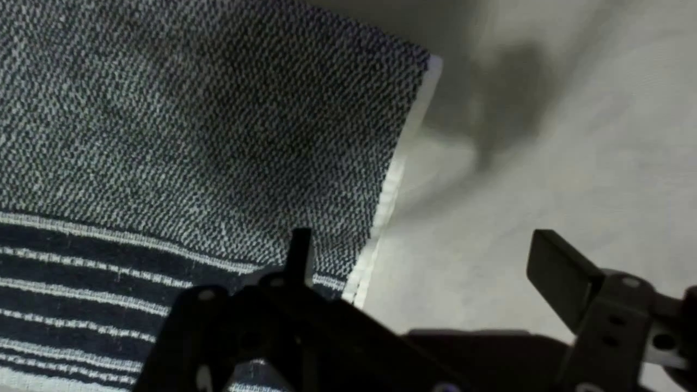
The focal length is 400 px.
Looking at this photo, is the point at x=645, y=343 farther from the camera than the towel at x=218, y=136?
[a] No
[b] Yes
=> a
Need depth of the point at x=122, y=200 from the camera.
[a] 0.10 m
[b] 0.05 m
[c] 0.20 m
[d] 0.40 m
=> c
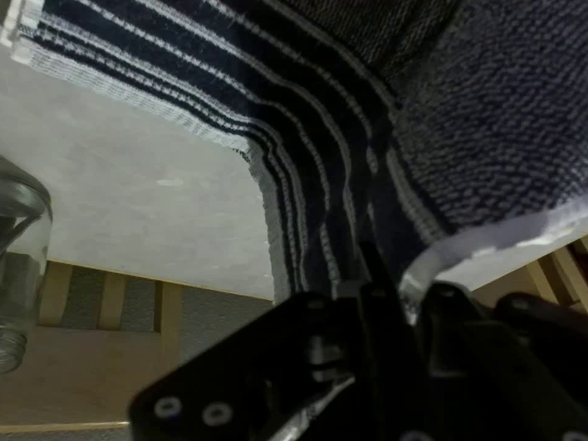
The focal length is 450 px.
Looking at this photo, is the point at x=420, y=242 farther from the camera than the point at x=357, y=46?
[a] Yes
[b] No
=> b
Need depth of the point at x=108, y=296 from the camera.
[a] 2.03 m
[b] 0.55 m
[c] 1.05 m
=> b
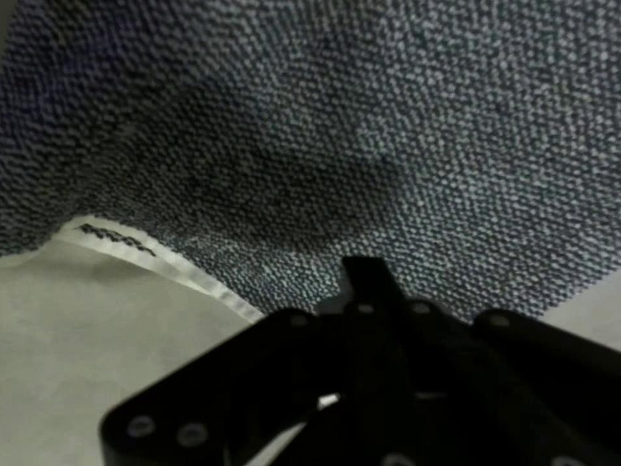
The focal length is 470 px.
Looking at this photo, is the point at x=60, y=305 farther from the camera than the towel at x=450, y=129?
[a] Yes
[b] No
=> a
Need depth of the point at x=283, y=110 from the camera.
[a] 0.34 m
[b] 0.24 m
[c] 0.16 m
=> c
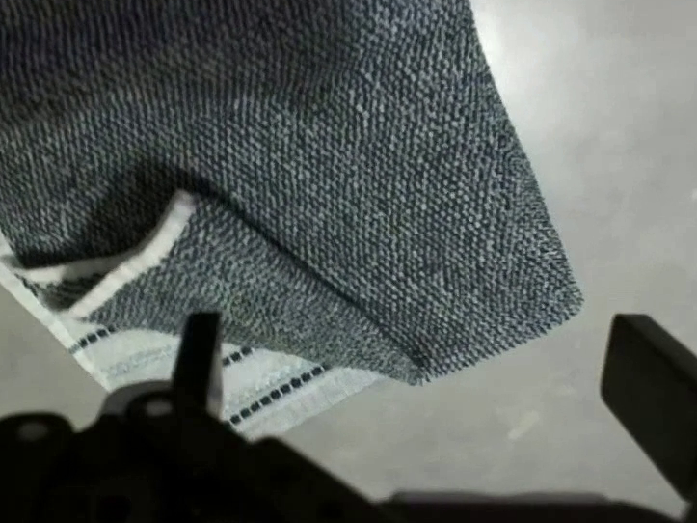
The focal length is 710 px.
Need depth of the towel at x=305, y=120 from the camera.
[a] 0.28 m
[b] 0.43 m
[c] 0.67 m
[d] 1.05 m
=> a
